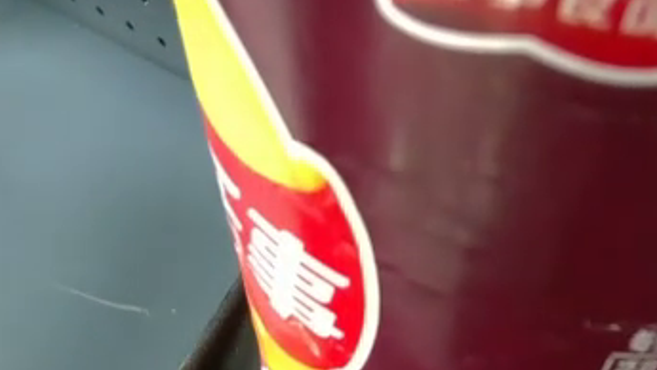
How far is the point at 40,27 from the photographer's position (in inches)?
15.51

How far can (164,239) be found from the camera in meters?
0.282

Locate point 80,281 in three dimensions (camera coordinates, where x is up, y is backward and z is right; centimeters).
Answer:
(-4.0, -27.0, -10.0)

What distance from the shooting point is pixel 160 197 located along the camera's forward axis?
0.300 metres

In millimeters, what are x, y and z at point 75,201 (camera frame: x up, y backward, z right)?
(-8, -304, -114)

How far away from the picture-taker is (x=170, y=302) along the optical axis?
0.842 ft

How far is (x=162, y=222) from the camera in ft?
0.949

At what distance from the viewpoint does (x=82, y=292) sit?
26.6 cm

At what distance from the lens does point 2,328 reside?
25.7 cm

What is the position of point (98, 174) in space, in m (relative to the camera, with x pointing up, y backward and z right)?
(0.004, -0.315, -0.107)

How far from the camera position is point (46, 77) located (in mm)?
367

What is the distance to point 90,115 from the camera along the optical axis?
34.5 cm
